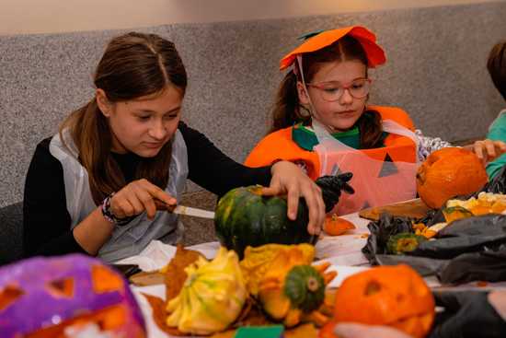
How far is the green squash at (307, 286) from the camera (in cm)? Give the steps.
Edge pixels: (305, 264), (305, 313)
Actual span ~ 7.5 cm
Span in the image = 313 - 264 = 49 px
Focal length ~ 680 px
Distance = focal length * actual span / span in the image = 680 * 7.5 / 49 = 104.1 cm
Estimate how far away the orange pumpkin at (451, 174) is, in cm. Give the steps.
Edge pixels: (416, 178), (487, 178)
Actual span ~ 18.6 cm
Span in the image = 487 - 416 = 71 px
Distance = focal length * actual span / span in the image = 680 * 18.6 / 71 = 178.1 cm
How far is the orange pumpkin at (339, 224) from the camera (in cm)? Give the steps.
Edge pixels: (323, 227), (355, 227)
Actual span ~ 8.1 cm
Span in the image = 355 - 323 = 32 px
Distance = focal length * actual span / span in the image = 680 * 8.1 / 32 = 172.1 cm
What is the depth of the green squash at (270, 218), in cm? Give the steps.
Edge pixels: (215, 211), (354, 192)
Actual span ~ 29.7 cm
Span in the image = sqrt((354 - 215)**2 + (211 - 192)**2) = 140 px
Distance = focal length * actual span / span in the image = 680 * 29.7 / 140 = 144.3 cm
